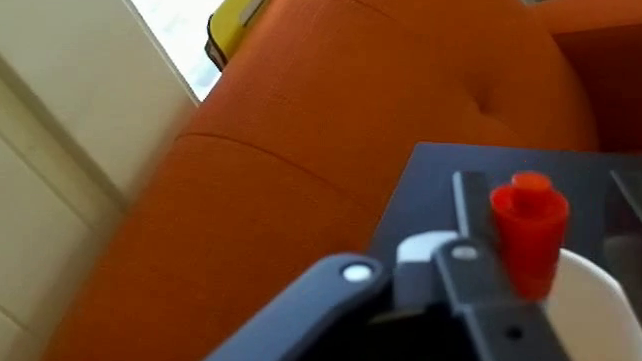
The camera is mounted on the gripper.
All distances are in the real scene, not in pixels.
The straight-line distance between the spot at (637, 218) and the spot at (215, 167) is 42.5 cm.
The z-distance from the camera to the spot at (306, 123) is 56.9 cm.
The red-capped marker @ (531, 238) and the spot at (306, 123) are 43.9 cm apart.
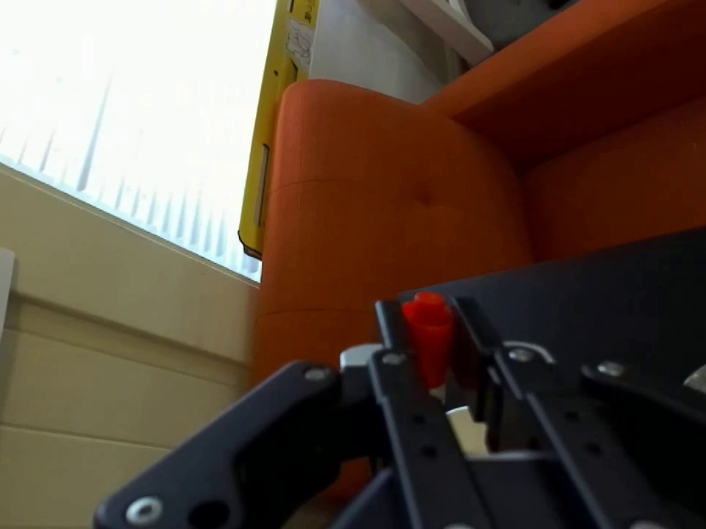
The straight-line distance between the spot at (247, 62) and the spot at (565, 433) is 82.2 cm.
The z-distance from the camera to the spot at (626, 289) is 38.4 cm.
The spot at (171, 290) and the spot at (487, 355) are 52.8 cm apart.
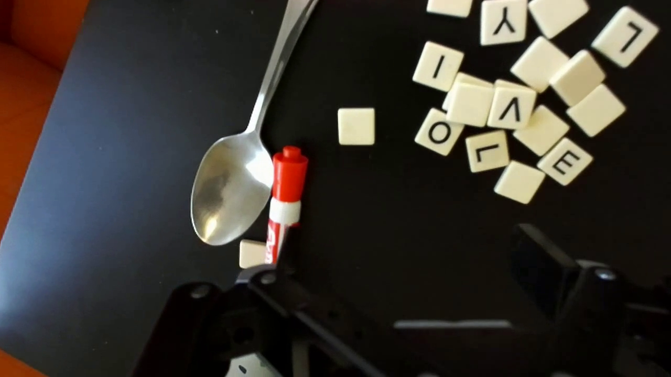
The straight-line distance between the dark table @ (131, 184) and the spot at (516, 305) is 23.9 cm.
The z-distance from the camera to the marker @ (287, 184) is 20.1 cm.
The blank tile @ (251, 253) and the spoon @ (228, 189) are 4.6 cm apart.
